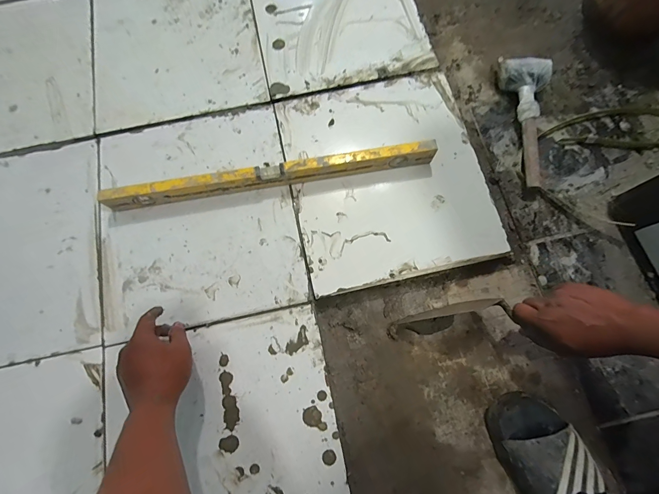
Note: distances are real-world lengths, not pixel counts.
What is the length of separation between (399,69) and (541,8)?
384 mm

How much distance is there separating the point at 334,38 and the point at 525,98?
409 mm

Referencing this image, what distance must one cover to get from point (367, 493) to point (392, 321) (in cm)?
25.9

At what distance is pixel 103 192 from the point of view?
1.822ft

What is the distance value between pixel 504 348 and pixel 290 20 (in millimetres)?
785

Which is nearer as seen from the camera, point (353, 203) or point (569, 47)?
point (353, 203)

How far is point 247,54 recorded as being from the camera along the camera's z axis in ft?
2.269

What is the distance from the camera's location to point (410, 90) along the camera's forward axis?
2.137ft

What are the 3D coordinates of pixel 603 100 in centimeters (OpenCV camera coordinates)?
(55.9, -29.8, 66.0)

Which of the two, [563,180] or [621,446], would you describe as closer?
[621,446]

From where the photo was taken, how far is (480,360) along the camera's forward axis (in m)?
0.546

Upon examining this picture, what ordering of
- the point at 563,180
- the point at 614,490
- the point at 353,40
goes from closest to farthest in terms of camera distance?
the point at 614,490 < the point at 563,180 < the point at 353,40

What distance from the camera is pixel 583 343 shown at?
1.347 ft

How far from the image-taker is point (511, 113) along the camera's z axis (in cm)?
65.6

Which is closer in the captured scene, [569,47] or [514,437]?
[514,437]

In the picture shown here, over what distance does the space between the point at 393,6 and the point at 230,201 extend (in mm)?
558

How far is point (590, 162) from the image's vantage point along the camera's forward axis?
2.067ft

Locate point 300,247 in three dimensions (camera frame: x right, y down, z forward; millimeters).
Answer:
(-51, 1, 570)

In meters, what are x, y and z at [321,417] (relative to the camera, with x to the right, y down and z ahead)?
(-0.012, 0.260, 0.493)

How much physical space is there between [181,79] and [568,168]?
80.1 cm

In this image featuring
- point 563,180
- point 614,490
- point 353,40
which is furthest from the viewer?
point 353,40

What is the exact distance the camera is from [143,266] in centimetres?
56.9

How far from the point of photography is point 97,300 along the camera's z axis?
561mm
